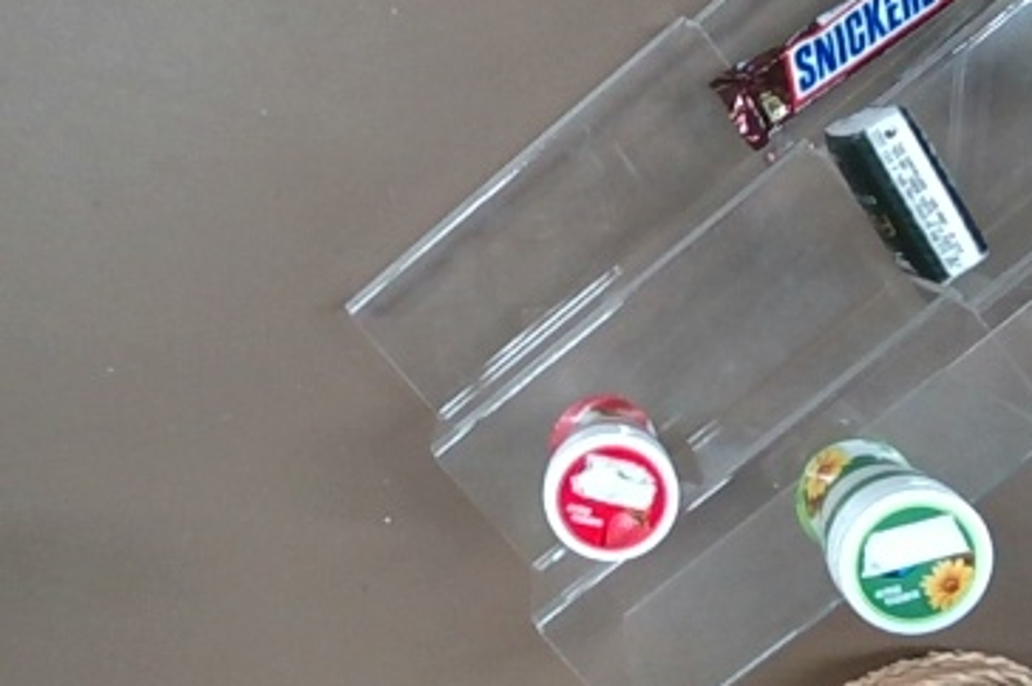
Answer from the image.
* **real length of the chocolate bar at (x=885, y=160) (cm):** 7.4
